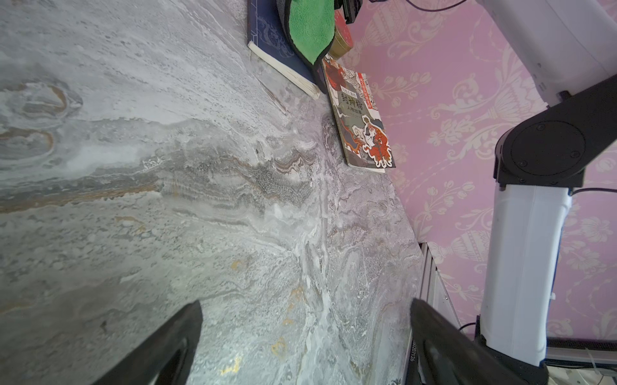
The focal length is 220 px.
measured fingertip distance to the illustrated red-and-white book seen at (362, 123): 42 centimeters
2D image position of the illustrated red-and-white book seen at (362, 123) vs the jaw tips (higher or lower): higher
